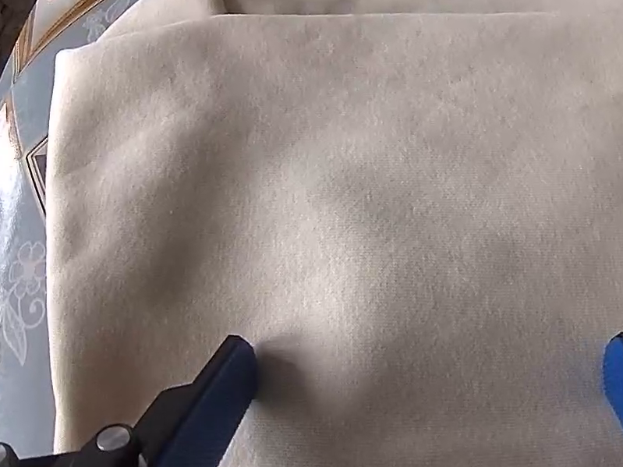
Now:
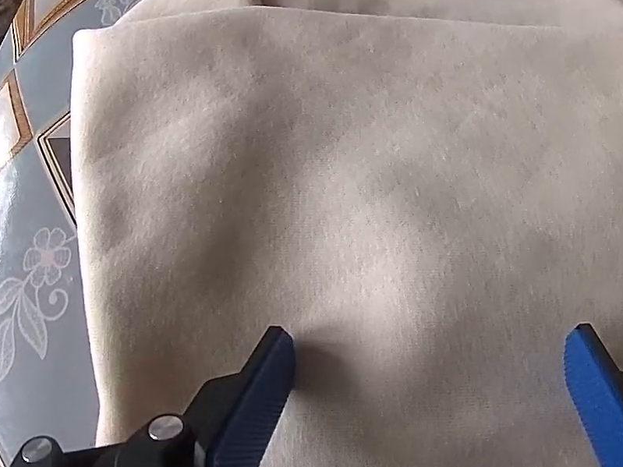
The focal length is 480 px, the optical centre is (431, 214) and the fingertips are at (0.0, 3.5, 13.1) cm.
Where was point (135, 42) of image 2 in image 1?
[102, 60]
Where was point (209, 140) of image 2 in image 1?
[164, 153]
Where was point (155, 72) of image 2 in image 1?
[120, 88]
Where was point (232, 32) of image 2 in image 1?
[192, 44]
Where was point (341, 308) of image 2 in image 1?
[283, 321]
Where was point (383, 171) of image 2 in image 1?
[334, 175]
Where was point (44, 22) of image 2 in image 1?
[39, 44]
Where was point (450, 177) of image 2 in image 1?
[405, 179]
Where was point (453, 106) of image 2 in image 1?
[416, 103]
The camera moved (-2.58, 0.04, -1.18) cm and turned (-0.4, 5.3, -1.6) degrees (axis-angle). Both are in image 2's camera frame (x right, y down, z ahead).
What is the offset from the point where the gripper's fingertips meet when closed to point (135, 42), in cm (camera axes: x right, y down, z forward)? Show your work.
Same point in image 1: (102, 60)
Lens distortion: too large to triangulate
Depth ~ 14.4 cm
Right of the camera ~ -10.9 cm
Down from the camera ~ -6.3 cm
From the fingertips = (right, down, depth) - fingertips = (-10.9, -6.3, 14.4) - (0.0, 3.5, 13.1) = (-10.9, -9.8, 1.3) cm
Is that point where the fingertips would close? no
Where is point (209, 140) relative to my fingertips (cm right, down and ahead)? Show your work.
Same point in image 1: (164, 153)
Lens distortion: too large to triangulate
Depth ~ 13.6 cm
Right of the camera ~ -6.9 cm
Down from the camera ~ -2.3 cm
From the fingertips = (right, down, depth) - fingertips = (-6.9, -2.3, 13.6) - (0.0, 3.5, 13.1) = (-6.9, -5.8, 0.5) cm
Is that point where the fingertips would close? no
